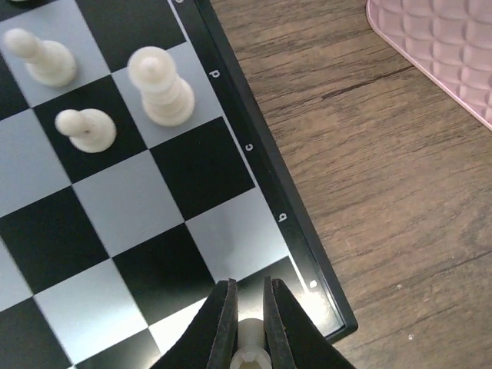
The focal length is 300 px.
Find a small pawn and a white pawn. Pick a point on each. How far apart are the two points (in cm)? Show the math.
Small pawn: at (89, 128), depth: about 10.0 cm
White pawn: at (50, 61), depth: about 10.3 cm
Gap in the image plane: about 2.8 cm
Depth gap = 10.3 - 10.0 = 0.3 cm
Total distance = sqrt(gap in the image plane^2 + depth gap^2) = sqrt(2.8^2 + 0.3^2) = 2.8 cm
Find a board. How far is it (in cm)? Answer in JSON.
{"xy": [120, 236], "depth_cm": 11.7}
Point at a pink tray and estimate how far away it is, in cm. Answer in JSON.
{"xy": [443, 36], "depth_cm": 12.3}
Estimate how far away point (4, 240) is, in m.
0.111
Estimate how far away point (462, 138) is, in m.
0.153
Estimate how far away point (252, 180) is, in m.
0.123
